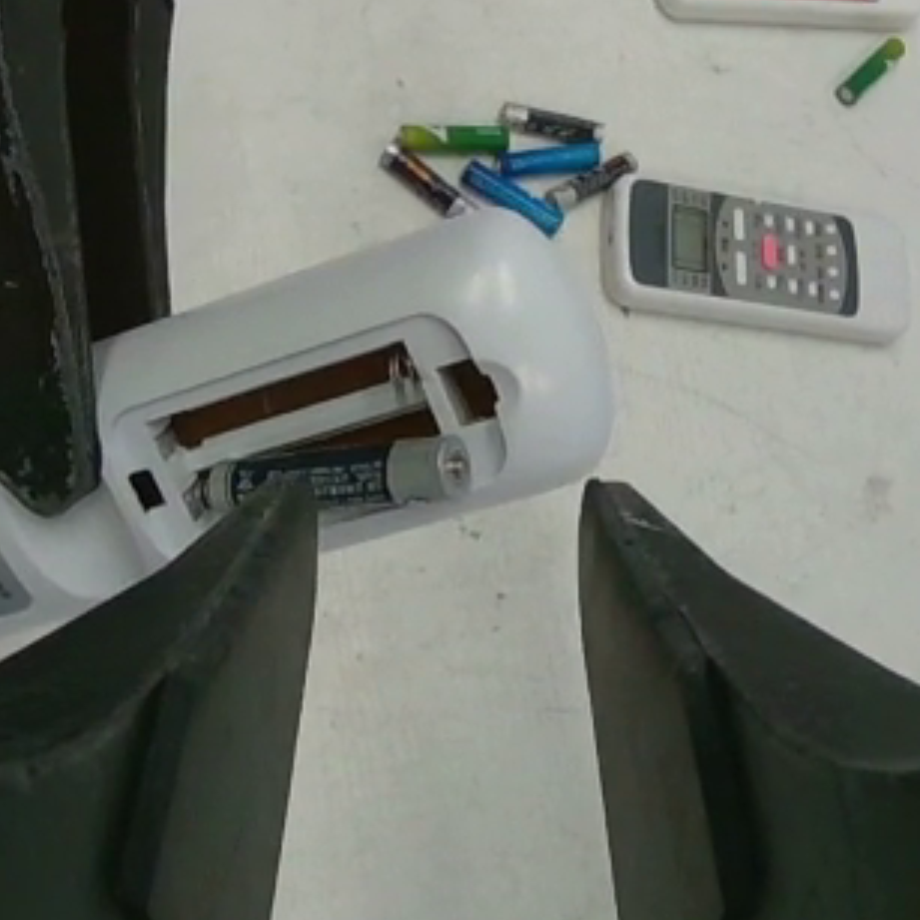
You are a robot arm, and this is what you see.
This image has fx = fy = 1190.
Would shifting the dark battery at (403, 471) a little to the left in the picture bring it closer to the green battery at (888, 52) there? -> no
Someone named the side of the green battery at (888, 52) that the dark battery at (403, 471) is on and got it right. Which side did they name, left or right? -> left
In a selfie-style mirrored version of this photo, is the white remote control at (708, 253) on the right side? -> no
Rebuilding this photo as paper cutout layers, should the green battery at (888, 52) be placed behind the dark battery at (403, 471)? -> yes
